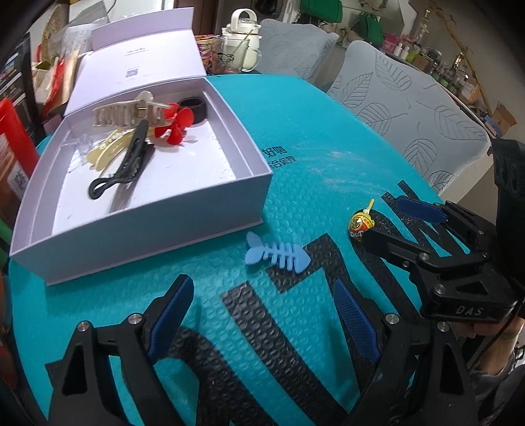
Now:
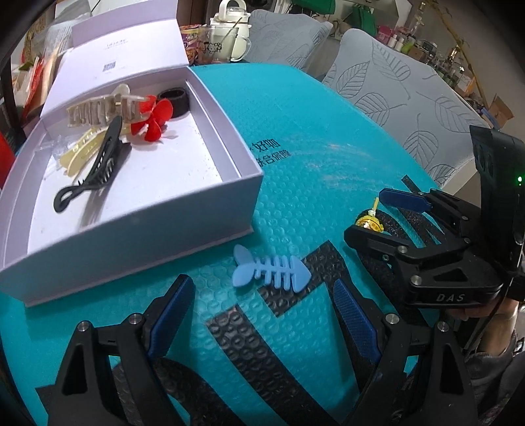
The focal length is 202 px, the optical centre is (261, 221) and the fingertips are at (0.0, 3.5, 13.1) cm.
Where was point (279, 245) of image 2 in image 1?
[284, 235]
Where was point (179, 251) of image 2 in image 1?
[198, 236]
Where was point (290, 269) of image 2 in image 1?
[293, 254]
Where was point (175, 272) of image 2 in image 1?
[195, 254]
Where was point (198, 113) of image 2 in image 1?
[215, 120]
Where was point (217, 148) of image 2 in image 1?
[232, 152]
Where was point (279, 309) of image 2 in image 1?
[283, 287]
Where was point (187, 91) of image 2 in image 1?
[205, 101]
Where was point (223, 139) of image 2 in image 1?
[238, 144]
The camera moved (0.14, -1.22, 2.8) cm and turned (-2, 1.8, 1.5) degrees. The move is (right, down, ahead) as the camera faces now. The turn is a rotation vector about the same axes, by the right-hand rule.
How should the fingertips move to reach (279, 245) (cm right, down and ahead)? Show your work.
In image 1: (284, 235)
Lens distortion: small
With the camera's turn undone = (284, 235) rotated by (2, -1.8, -1.5) degrees = (278, 227)
Shift in y = 227 - 245 = -18 px
Pixels from centre = 227 - 221 = 6 px
Depth = (focal length · move down - pixels from centre · move ahead) / shift = (202 · (-1.22) - 6 · 2.8) / (-18) = (-246.44 - 16.8) / (-18) = -263.24 / (-18) = 14.6 cm
Right of the camera = (x - centre x) · depth / focal length = (279 - 261) · 14.6 / 202 = 1.3 cm
Down from the camera = (y - centre y) · depth / focal length = (245 - 221) · 14.6 / 202 = 1.7 cm
Offset = (right, down, depth) - fingertips = (1.3, 1.7, 14.6) - (0.0, 3.5, 13.1) = (1.3, -1.8, 1.5) cm
Is that point where the fingertips would close? no
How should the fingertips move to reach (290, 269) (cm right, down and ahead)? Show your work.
In image 1: (293, 254)
Lens distortion: small
With the camera's turn undone = (293, 254) rotated by (2, -1.8, -1.5) degrees = (287, 246)
Shift in y = 246 - 269 = -23 px
Pixels from centre = 246 - 221 = 25 px
Depth = (focal length · move down - pixels from centre · move ahead) / shift = (202 · (-1.22) - 25 · 2.8) / (-23) = (-246.44 - 70) / (-23) = -316.44 / (-23) = 13.8 cm
Right of the camera ≈ 2.1 cm
Down from the camera ≈ 3.4 cm
Offset = (right, down, depth) - fingertips = (2.1, 3.4, 13.8) - (0.0, 3.5, 13.1) = (2.1, -0.1, 0.7) cm
Is that point where the fingertips would close? maybe
